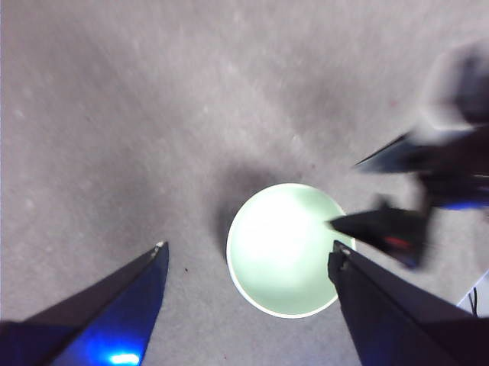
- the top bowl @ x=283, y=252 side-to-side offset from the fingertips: Right by 4 cm.
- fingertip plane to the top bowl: 27 cm.
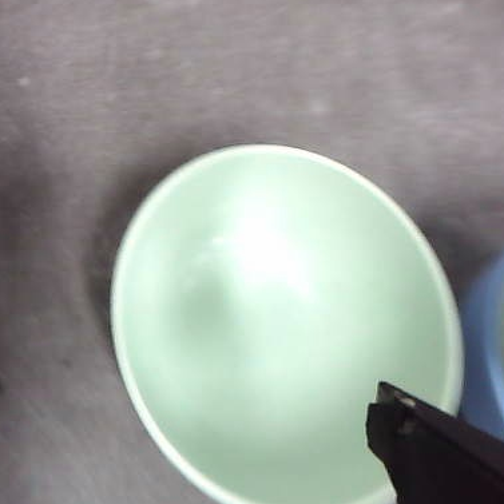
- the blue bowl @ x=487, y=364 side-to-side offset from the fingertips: Right by 13 cm.
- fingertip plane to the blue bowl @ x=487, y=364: 11 cm.
